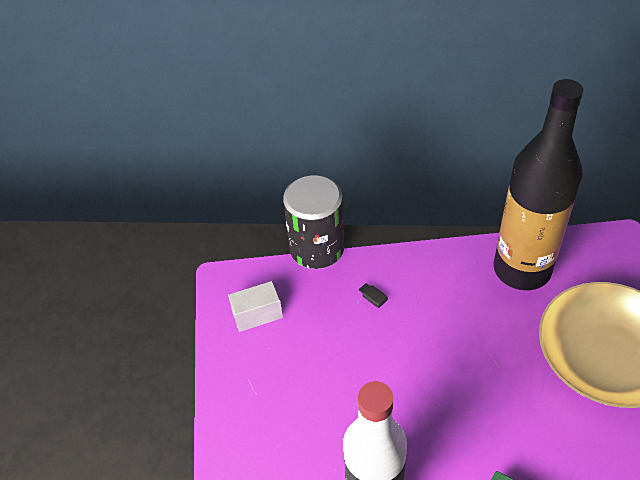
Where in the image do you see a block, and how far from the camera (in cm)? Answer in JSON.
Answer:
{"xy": [255, 306], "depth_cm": 96.2}

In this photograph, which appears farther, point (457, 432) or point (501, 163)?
point (501, 163)

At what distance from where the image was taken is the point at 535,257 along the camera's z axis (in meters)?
0.951

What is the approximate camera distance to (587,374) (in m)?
0.922

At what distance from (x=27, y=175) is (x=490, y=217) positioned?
0.899m

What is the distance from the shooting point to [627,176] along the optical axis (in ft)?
4.656

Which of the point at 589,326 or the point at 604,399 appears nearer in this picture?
the point at 604,399

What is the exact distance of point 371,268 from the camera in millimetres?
1039

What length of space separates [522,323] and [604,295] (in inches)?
4.15

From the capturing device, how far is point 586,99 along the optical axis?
128.6 cm

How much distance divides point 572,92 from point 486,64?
18.47 inches

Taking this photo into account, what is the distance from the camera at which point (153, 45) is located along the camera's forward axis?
1249mm

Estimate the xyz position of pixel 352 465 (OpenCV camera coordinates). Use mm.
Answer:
(30, 210, 729)

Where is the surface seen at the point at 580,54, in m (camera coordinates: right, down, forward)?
(0.404, -0.288, 1.217)

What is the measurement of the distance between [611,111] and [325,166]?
0.501 meters

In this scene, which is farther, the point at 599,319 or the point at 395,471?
the point at 599,319

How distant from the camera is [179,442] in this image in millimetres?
898

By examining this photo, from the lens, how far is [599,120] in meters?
1.319
